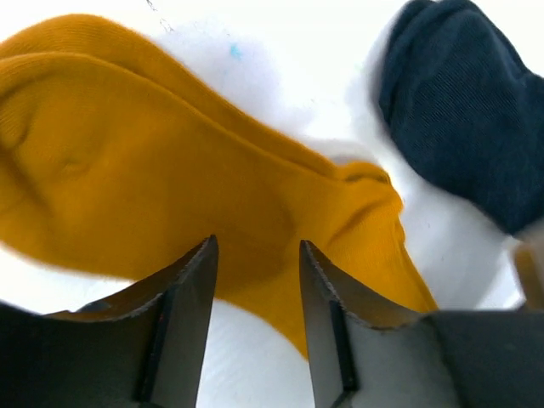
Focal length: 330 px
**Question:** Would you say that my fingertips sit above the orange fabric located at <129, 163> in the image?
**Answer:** no

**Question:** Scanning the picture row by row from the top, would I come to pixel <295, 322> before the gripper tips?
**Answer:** no

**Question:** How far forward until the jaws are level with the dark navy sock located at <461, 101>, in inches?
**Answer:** ~3 in

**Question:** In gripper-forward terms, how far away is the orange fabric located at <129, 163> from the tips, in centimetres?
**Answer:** ~2 cm

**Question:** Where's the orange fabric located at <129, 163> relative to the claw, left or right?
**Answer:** left

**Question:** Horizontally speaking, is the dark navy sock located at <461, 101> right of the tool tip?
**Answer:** yes

